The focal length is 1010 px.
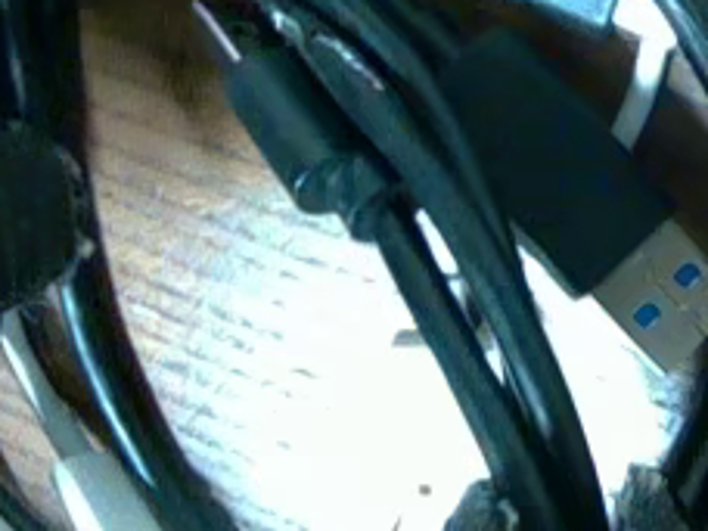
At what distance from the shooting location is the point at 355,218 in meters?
0.108

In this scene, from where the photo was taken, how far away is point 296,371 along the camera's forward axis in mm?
138

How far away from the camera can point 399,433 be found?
0.436 feet

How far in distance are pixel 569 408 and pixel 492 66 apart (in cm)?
3.7

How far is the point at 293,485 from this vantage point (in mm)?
143

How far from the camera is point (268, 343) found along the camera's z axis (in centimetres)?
13.9

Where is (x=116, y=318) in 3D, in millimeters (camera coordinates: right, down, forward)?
(-32, 7, 150)

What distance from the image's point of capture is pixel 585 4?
104 millimetres

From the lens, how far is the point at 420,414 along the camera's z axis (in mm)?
131

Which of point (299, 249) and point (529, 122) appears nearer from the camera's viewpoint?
point (529, 122)

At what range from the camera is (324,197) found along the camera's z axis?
0.110 m

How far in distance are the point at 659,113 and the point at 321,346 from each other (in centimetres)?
5.4

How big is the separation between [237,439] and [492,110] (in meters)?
0.063

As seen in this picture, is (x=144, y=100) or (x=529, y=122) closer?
(x=529, y=122)

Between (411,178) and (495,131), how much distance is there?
0.42 inches

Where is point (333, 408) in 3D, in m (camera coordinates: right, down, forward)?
(-0.002, 0.019, 0.137)

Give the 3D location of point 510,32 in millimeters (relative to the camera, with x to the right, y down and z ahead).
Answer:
(17, -25, 106)

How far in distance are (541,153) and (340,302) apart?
0.125 ft

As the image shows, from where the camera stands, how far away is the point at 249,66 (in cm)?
11.4

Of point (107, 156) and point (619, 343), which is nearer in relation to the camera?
point (619, 343)
